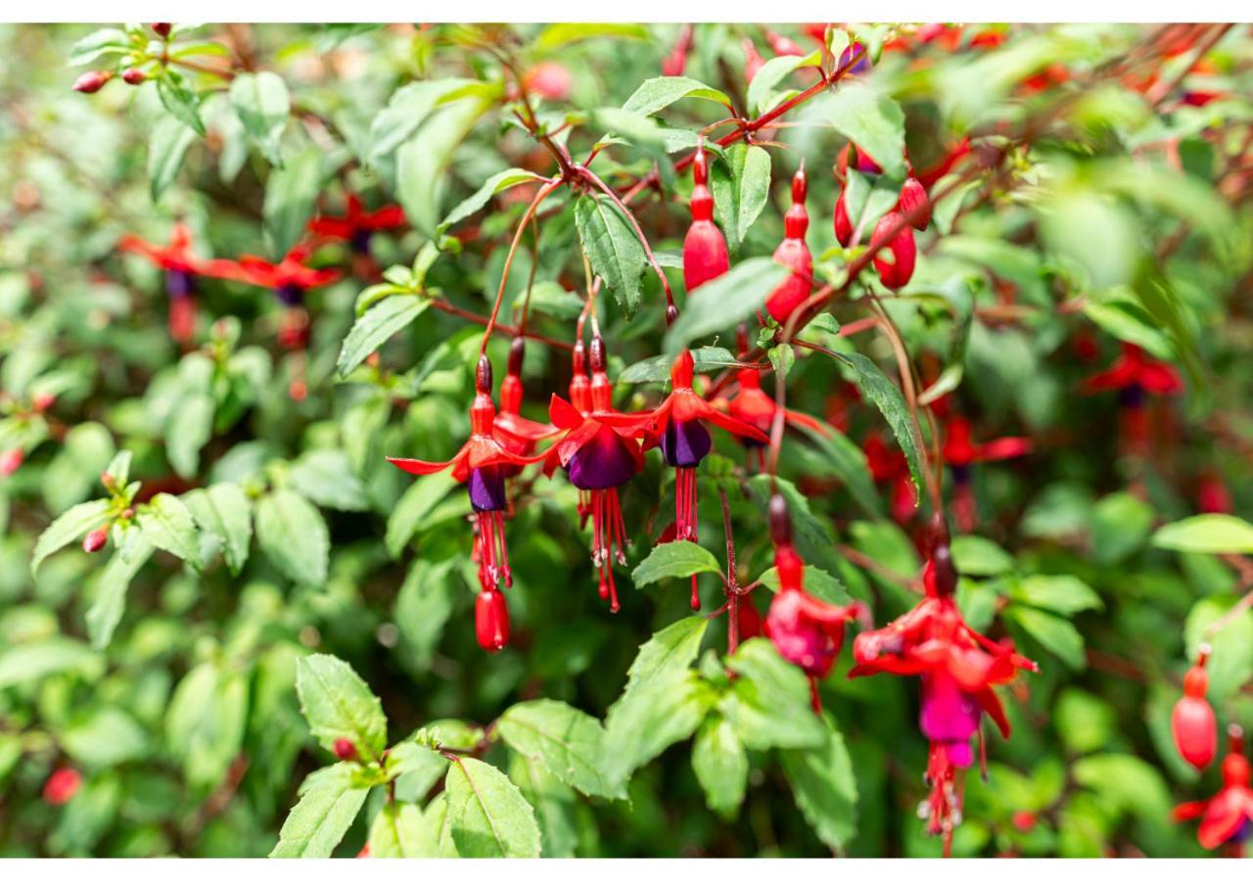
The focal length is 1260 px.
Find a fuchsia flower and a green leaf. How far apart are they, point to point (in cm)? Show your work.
Fuchsia flower: at (944, 679), depth ≈ 23.0 cm
Green leaf: at (889, 408), depth ≈ 25.9 cm
Difference across the image ≈ 5.0 cm
Depth difference = 25.9 − 23.0 = 2.9 cm
Total distance = √(difference across the image² + depth difference²) = √(5.0² + 2.9²) = 5.8 cm
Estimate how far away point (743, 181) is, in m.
0.26
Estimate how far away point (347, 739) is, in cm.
28.0
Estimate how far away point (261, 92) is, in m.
0.33
